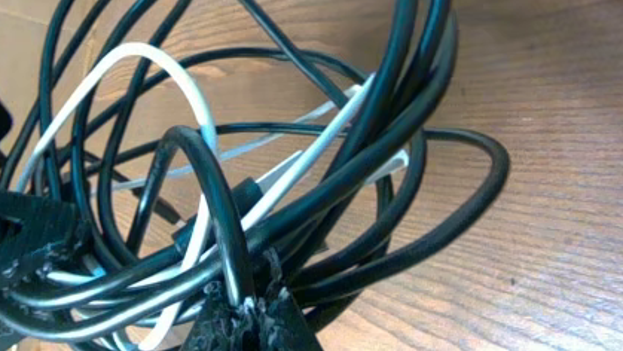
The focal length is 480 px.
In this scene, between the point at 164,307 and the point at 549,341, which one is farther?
the point at 549,341

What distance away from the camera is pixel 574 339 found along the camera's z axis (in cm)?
21.9

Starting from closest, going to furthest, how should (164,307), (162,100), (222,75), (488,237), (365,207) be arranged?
1. (164,307)
2. (488,237)
3. (365,207)
4. (222,75)
5. (162,100)

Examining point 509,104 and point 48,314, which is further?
point 509,104

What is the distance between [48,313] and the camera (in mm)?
119

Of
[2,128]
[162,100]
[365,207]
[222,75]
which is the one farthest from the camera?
[162,100]

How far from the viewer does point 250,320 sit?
0.282 feet

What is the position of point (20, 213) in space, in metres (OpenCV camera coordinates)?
(-0.081, 0.011, 0.124)

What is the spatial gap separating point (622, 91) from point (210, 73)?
14.23 inches

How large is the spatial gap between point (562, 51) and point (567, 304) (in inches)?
4.43

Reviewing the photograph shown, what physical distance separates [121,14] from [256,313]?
777mm

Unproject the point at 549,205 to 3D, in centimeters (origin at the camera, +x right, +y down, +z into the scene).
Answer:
(10.5, 1.3, 23.3)

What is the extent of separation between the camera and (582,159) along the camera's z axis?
226 millimetres

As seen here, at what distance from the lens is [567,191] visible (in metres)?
0.23

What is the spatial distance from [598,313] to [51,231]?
21.0 cm

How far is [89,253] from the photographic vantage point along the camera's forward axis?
0.445ft

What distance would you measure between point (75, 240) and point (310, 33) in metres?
0.29

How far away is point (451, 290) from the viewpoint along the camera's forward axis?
10.32 inches

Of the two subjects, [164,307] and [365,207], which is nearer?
[164,307]

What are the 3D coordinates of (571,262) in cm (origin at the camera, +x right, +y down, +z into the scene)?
(10.9, 3.7, 22.4)

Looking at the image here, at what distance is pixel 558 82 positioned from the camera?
9.33 inches

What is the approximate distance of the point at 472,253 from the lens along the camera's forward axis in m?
0.26

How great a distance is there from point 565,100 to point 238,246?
196 millimetres
